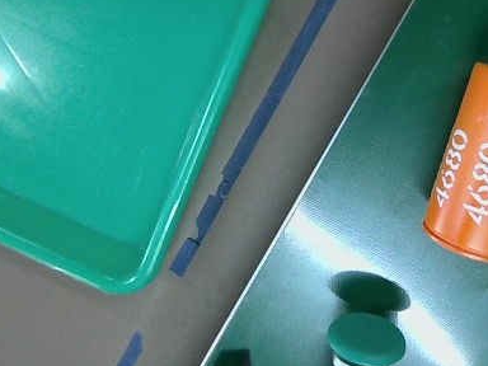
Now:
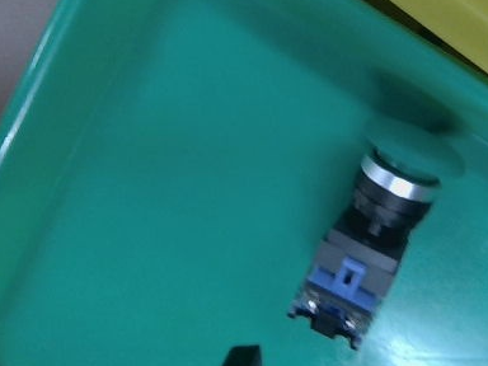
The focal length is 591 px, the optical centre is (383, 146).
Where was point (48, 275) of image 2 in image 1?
out of view
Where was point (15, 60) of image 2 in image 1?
out of view
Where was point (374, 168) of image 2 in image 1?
out of view
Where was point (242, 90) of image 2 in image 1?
out of view
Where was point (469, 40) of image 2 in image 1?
out of view
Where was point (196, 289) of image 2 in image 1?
out of view
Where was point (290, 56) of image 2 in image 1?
out of view
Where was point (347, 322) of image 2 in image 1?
out of view
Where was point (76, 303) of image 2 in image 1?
out of view
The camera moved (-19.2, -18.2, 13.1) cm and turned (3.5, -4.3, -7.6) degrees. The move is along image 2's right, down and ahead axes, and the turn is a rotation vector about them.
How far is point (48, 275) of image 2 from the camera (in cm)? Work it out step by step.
Same point in image 1: out of view, so can't triangulate
Depth ≈ 26.1 cm
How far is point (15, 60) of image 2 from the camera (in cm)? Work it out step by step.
Same point in image 1: out of view, so can't triangulate
Depth ≈ 25.1 cm
